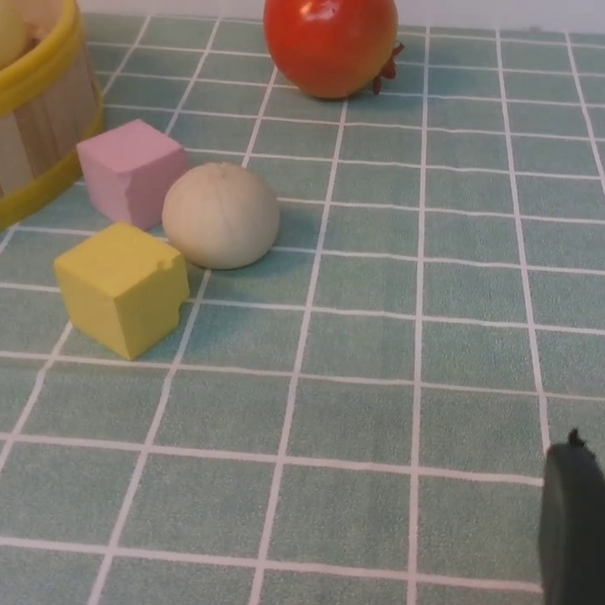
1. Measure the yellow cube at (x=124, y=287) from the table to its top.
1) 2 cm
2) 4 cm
2
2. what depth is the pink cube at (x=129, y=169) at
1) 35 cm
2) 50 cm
1
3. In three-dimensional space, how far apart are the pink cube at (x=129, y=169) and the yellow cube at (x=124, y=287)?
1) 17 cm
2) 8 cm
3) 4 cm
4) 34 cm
2
